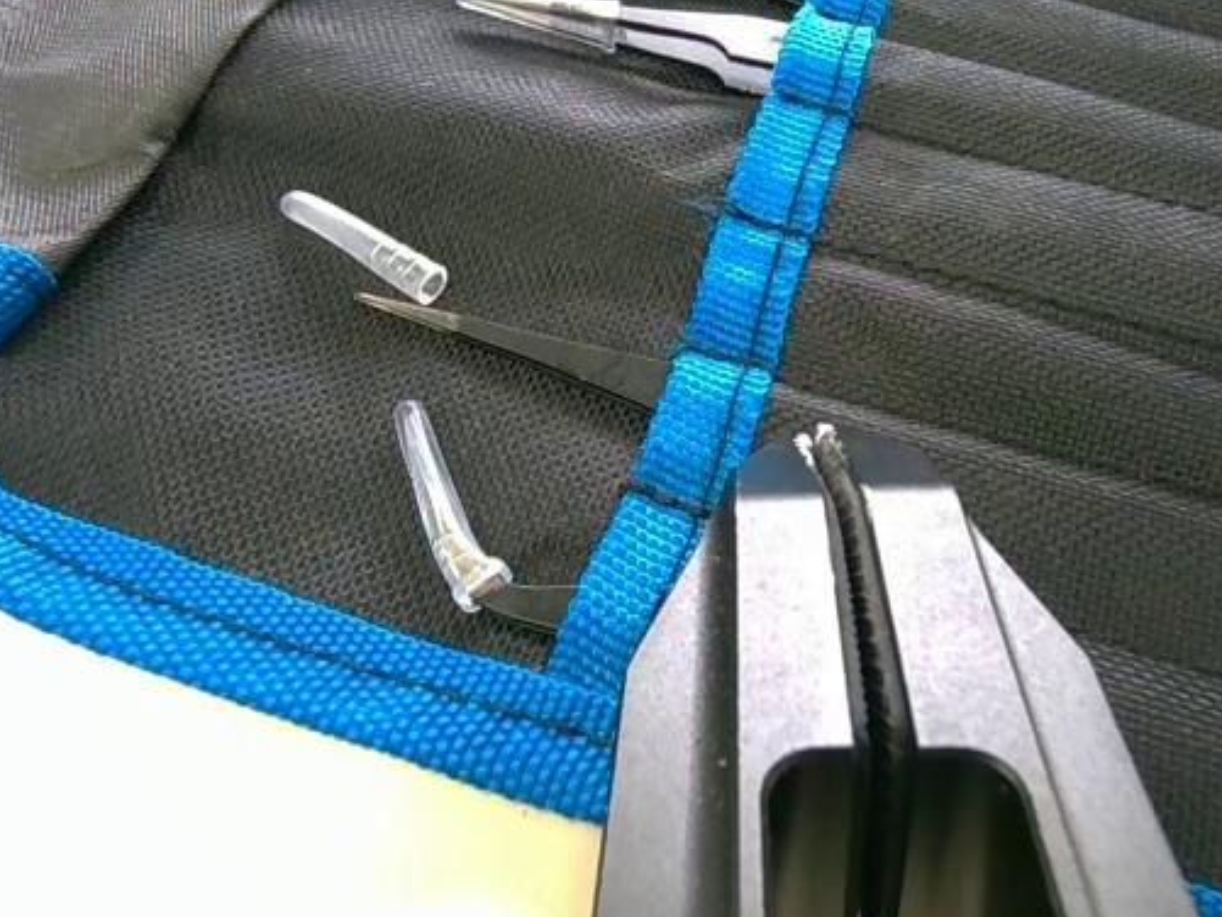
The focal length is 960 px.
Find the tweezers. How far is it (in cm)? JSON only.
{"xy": [630, 376], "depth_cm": 11.6}
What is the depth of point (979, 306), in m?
0.12
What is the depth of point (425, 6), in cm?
14.8
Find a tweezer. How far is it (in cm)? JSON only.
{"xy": [728, 45], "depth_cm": 13.8}
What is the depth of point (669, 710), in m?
0.06
